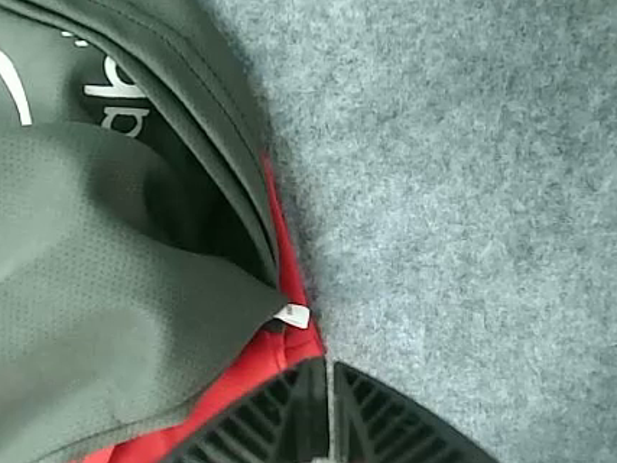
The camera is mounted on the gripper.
Can you tell me whether point (247, 156) or point (16, 275) is closer to the camera? -> Point (16, 275).
Can you tell me whether the dark shirt seen at (51, 251) or point (143, 159) is closer to the camera? -> The dark shirt seen at (51, 251).
Can you tell me whether point (119, 265) or point (23, 70) is closer to the camera? -> Point (119, 265).
